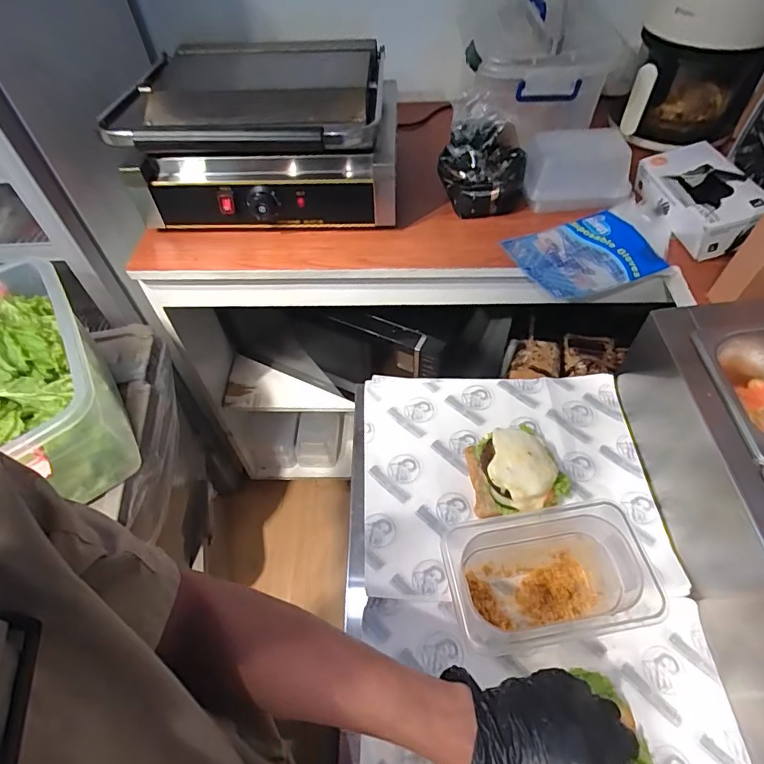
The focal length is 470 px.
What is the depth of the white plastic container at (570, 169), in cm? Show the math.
Endpoints: (525, 169), (630, 169)
Real span ~ 17.9 cm
Span in the image = 630 - 525 = 105 px
Depth = focal length * real span / span in the image = 470 * 17.9 / 105 = 80.1 cm
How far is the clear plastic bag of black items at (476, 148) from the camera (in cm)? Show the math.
Endpoints: (480, 94), (480, 218)
Real span ~ 21.4 cm
Span in the image = 218 - 94 = 124 px
Depth = focal length * real span / span in the image = 470 * 21.4 / 124 = 81.1 cm
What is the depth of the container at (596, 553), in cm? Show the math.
Endpoints: (451, 600), (648, 556)
Real span ~ 19.4 cm
Span in the image = sqrt((648 - 451)**2 + (600 - 556)**2) = 202 px
Depth = focal length * real span / span in the image = 470 * 19.4 / 202 = 45.1 cm
